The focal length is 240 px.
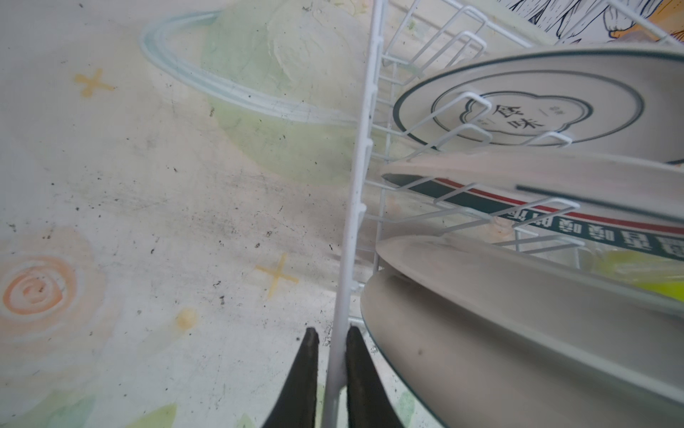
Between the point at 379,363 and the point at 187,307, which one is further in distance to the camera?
the point at 379,363

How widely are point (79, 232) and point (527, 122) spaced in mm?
286

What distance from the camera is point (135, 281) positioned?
155 mm

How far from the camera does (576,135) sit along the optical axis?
0.139 metres

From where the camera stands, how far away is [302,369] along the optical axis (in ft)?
0.234

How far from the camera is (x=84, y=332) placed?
0.143 metres

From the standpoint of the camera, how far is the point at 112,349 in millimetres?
145

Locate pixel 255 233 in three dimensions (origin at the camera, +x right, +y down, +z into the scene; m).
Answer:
(-0.059, 0.020, 0.183)

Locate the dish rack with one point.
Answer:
[355,207]

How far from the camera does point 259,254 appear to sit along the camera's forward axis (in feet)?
0.593

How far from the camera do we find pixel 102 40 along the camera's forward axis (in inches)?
7.10

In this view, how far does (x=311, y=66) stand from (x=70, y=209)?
8.29 inches

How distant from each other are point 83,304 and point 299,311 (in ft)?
0.432

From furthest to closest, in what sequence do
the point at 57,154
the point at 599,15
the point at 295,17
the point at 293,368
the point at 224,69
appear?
1. the point at 599,15
2. the point at 295,17
3. the point at 224,69
4. the point at 57,154
5. the point at 293,368

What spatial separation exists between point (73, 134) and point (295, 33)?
0.634 feet

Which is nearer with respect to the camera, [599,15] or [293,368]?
[293,368]

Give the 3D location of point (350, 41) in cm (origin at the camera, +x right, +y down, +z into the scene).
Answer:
(1.8, -16.4, 25.6)

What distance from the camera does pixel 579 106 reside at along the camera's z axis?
0.120 meters
